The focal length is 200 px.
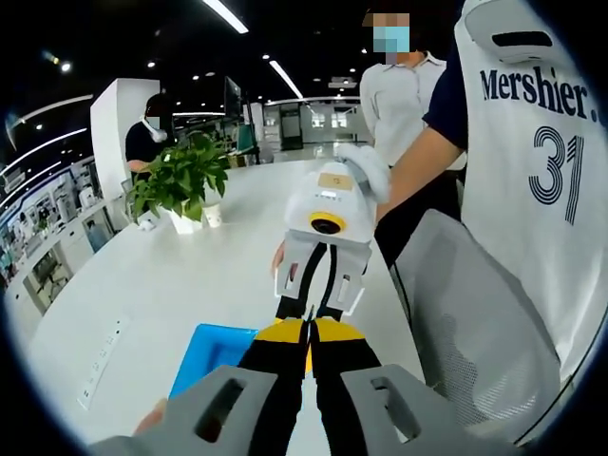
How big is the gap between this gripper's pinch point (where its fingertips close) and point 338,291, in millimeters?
64

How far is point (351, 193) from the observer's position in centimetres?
14.2

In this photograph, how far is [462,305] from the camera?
8.85 inches

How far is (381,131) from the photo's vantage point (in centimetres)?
59.7

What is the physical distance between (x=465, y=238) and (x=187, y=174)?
65.5 centimetres

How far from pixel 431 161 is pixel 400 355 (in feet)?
1.019

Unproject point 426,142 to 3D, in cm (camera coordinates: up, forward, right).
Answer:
(14.6, 26.8, 19.9)

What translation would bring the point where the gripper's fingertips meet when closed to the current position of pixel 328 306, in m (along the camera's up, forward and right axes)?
(-0.010, 0.053, 0.016)

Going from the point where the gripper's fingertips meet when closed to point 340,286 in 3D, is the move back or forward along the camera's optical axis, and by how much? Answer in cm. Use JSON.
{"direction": "forward", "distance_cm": 6.0}

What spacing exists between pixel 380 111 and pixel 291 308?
664 millimetres

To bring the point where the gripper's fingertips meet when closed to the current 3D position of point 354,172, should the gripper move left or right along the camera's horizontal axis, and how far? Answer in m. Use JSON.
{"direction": "right", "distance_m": 0.036}

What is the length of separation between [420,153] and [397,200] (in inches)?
3.68

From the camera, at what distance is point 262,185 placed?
3.566 ft

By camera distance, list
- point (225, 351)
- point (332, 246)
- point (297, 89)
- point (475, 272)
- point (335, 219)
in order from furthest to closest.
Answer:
point (297, 89) > point (225, 351) > point (475, 272) > point (332, 246) > point (335, 219)

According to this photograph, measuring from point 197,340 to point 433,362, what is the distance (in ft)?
1.207

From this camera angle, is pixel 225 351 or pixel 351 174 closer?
pixel 351 174

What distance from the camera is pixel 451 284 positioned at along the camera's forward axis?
25.8 centimetres

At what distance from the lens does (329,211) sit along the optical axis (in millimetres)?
142

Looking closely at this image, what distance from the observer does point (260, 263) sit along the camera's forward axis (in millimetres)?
470

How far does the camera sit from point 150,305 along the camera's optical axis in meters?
0.336

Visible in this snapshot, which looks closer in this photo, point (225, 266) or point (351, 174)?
point (351, 174)

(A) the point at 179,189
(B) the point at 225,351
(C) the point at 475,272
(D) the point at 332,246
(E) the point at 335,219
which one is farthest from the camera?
(A) the point at 179,189

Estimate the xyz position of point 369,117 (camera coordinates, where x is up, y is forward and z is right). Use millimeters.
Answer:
(423, 645, 235)

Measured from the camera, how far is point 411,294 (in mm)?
334

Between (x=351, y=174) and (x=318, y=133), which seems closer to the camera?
(x=351, y=174)

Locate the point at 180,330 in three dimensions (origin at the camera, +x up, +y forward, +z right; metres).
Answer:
(-0.192, 0.292, -0.242)

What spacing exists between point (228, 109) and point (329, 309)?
1.694 meters
